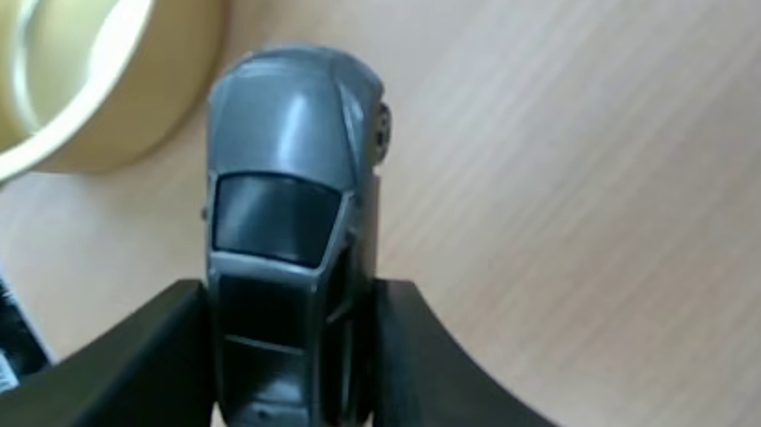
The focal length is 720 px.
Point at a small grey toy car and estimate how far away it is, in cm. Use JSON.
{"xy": [299, 120], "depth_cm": 10.2}
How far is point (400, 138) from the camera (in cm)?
26.8
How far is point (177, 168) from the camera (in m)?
0.31
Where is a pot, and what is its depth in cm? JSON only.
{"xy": [41, 10], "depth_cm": 35.2}
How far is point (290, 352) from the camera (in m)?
0.11
